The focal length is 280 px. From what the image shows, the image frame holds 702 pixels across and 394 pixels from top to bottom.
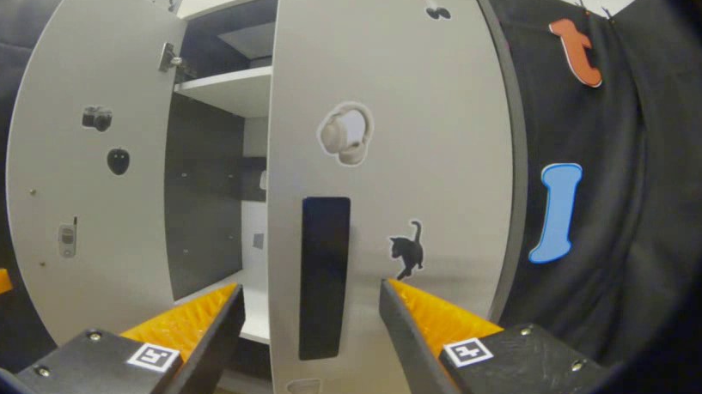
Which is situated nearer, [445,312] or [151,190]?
[445,312]

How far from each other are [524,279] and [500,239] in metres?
0.63

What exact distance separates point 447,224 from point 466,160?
0.07 metres

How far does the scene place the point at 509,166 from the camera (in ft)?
0.90

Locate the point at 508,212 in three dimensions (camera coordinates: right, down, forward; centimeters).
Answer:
(18.0, 2.4, 28.1)

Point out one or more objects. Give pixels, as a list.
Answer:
- black handle (324,277)

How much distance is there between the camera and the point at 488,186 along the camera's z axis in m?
0.27

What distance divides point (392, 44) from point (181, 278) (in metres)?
0.53

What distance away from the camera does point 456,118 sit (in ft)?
0.81

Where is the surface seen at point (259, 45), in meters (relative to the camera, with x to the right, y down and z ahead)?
(-0.193, -0.384, 0.504)

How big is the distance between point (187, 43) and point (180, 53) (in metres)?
0.04

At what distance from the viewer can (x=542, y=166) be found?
0.63 m

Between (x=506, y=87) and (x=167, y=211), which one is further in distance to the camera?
(x=167, y=211)

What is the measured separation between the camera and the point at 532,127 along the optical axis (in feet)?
2.01

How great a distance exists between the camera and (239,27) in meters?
0.40

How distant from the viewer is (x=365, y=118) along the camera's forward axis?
21.3 cm

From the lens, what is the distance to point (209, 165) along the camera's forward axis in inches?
19.57

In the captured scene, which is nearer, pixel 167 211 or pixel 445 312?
pixel 445 312
